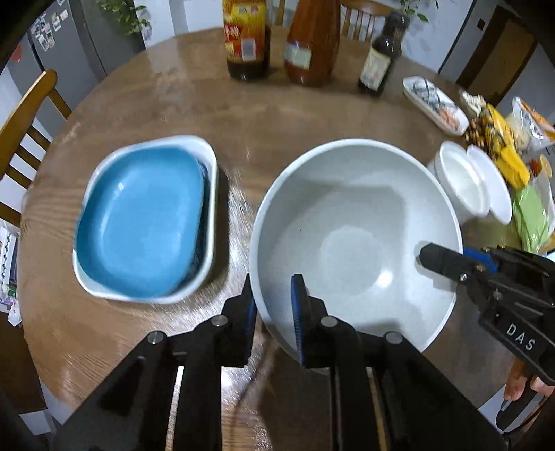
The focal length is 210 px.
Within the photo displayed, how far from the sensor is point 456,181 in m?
0.181

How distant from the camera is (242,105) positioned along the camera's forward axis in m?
0.231

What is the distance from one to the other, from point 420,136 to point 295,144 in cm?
20.1

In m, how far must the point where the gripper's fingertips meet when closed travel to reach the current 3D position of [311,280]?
0.025

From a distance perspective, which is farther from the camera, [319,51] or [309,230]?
[319,51]

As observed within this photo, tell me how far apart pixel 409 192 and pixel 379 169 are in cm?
2.9

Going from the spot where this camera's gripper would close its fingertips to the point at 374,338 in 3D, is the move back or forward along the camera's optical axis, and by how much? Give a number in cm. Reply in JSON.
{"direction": "back", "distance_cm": 6.1}

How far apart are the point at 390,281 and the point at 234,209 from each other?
0.463ft

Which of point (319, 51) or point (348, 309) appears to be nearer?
point (348, 309)

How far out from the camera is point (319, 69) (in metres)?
0.223

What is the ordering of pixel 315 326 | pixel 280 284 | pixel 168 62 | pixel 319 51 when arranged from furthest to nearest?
pixel 168 62 → pixel 319 51 → pixel 280 284 → pixel 315 326

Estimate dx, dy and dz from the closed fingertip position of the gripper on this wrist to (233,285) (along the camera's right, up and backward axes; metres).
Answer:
(-0.035, -0.011, -0.027)

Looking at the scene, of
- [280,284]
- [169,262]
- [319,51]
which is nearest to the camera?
[280,284]

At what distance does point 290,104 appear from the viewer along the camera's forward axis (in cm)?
23.7

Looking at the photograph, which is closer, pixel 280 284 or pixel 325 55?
pixel 280 284

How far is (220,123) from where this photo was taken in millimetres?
218

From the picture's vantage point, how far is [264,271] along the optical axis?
0.109m

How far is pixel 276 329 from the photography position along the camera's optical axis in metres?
0.096

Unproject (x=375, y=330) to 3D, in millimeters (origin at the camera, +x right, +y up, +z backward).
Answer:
(67, -72, -124)

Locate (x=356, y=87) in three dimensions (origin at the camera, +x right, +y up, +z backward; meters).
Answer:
(0.124, 0.221, -0.270)

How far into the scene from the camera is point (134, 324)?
0.449 ft

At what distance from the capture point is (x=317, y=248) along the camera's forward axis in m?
0.149

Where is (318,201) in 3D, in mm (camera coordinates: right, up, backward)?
(27, 17, -141)

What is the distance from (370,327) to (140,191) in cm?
22.1

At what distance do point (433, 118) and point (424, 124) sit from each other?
29mm

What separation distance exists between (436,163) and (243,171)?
186 mm

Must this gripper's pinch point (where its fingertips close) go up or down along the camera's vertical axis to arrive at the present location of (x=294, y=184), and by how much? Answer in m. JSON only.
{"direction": "up", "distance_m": 0.059}
